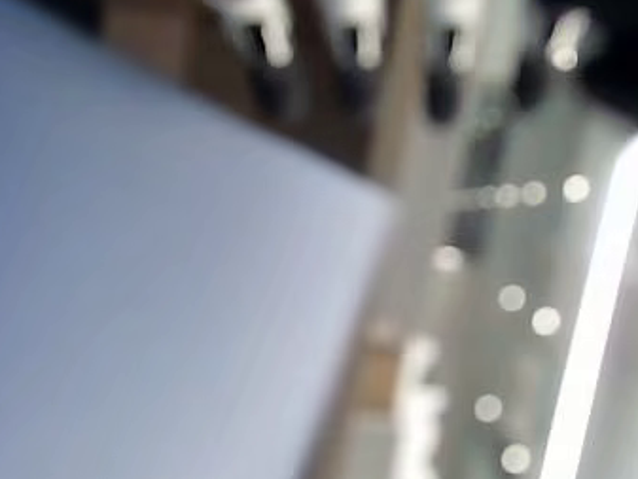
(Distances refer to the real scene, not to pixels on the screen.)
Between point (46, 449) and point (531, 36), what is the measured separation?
0.158m

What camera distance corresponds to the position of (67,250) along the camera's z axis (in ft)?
0.299

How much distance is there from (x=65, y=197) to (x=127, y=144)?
14 millimetres

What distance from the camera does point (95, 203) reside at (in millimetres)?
94

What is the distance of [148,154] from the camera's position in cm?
10.2

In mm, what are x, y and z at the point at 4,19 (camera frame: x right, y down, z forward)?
(-32, -22, 75)

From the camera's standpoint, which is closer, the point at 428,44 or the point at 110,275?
the point at 110,275

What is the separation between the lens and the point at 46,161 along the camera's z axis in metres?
0.085

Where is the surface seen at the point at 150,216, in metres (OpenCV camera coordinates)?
(-0.027, -0.003, 0.107)

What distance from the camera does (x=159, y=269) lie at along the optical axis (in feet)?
0.370

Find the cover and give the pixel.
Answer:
(19,440)

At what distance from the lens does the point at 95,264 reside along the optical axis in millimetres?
97

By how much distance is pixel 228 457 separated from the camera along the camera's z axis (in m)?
0.163

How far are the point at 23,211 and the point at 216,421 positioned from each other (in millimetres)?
84

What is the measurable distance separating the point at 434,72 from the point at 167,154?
9.8 centimetres

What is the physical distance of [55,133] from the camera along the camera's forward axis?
0.085 meters
